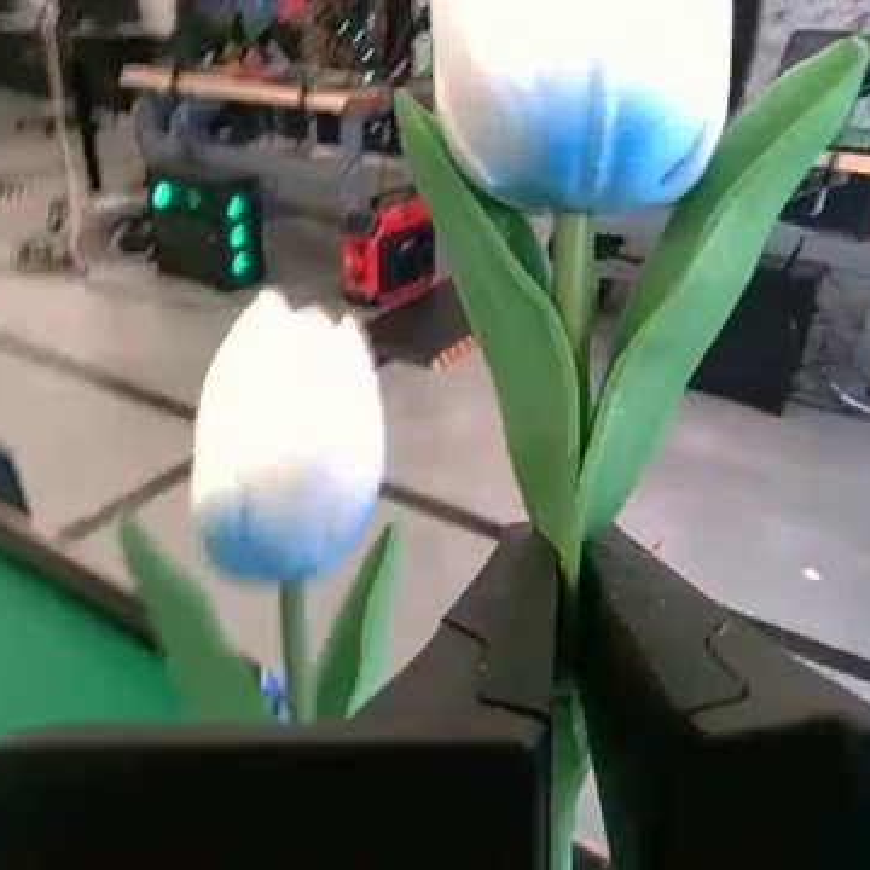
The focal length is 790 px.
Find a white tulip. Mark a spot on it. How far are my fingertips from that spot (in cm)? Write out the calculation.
Where the fingertips would meet: pixel (544, 563), depth ≈ 10.9 cm
White tulip: pixel (581, 97), depth ≈ 8.8 cm
Ahead = object depth - fingertip depth = 8.8 - 10.9 = -2.1 cm
Right of the fingertips ≈ 0.2 cm
Down from the fingertips ≈ -5.6 cm
Straight-line distance = sqrt(ahead^2 + right^2 + down^2) = sqrt((-2.1)^2 + 0.2^2 + (-5.6)^2) = 6.0 cm
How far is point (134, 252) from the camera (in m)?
3.60
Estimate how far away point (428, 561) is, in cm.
188.5
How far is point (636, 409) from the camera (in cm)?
9.9
